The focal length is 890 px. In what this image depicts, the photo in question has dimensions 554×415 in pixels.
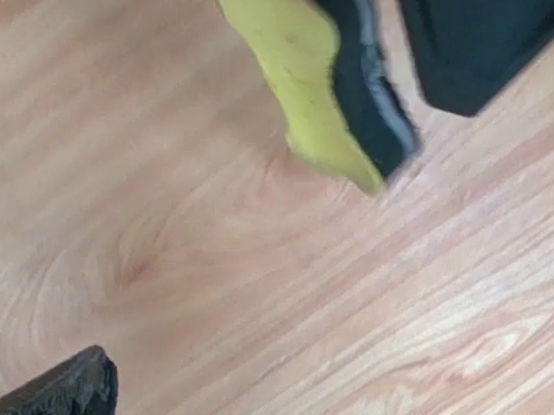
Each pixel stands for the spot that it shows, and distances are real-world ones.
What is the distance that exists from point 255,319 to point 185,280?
0.027m

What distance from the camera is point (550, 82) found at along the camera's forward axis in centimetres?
31.1

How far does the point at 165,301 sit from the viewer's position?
300mm

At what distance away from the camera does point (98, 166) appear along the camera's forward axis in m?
0.294

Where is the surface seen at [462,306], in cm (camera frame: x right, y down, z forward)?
(6.7, 3.6, 31.2)

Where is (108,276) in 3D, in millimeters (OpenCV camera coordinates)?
(-55, 23, 297)

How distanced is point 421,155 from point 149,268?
0.100 meters

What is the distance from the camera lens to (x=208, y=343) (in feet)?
0.992

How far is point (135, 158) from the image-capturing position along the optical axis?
0.971ft

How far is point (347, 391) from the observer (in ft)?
1.016

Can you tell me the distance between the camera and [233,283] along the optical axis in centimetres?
30.2

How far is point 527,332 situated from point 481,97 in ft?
0.563

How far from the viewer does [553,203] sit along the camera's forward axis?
31.4 cm

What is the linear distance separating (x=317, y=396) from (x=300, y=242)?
0.055 metres
